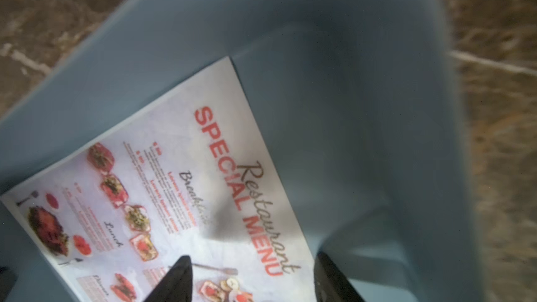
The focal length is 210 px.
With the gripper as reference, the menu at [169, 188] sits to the left.
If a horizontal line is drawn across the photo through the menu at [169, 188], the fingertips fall below it.
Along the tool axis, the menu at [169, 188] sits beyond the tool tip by 2 cm.
